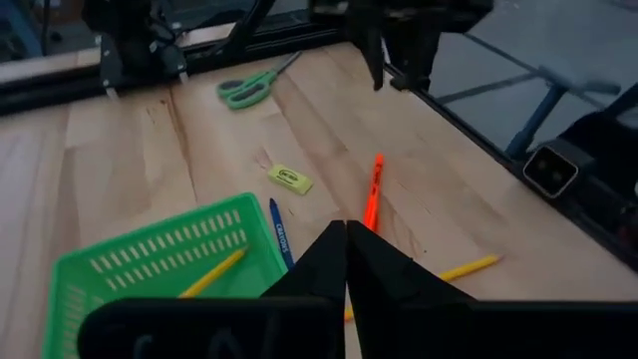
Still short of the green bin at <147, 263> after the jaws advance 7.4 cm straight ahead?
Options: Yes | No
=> Yes
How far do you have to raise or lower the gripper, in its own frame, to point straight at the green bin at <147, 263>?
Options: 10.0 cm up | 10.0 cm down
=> 10.0 cm down
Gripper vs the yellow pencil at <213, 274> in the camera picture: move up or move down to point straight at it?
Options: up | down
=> down
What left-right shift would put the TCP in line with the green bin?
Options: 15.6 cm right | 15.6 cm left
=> 15.6 cm left
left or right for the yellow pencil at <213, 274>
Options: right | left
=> left
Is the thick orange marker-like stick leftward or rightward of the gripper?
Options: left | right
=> right
